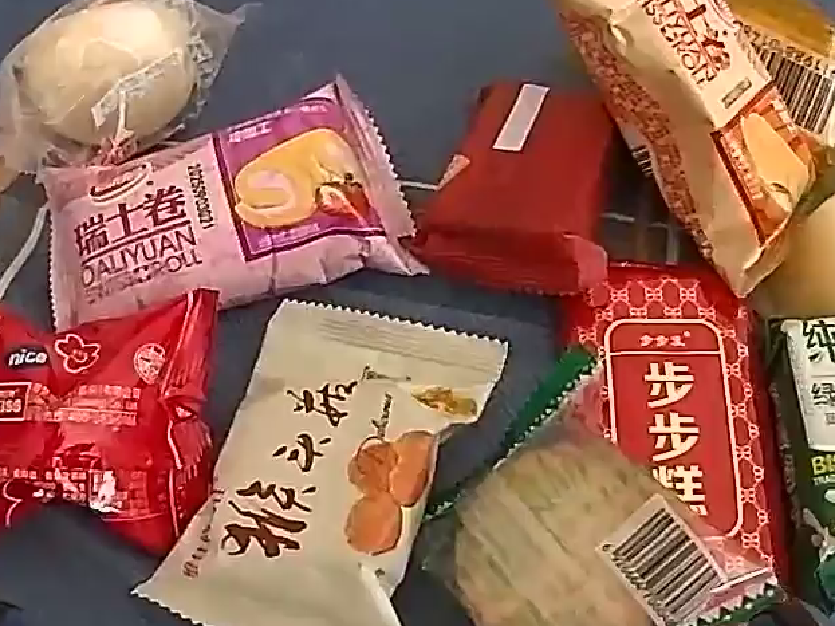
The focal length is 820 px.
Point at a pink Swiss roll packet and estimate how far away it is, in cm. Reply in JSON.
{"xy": [290, 199], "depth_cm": 21.0}
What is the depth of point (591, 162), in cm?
20.9
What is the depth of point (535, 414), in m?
0.19
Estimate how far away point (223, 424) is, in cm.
21.5
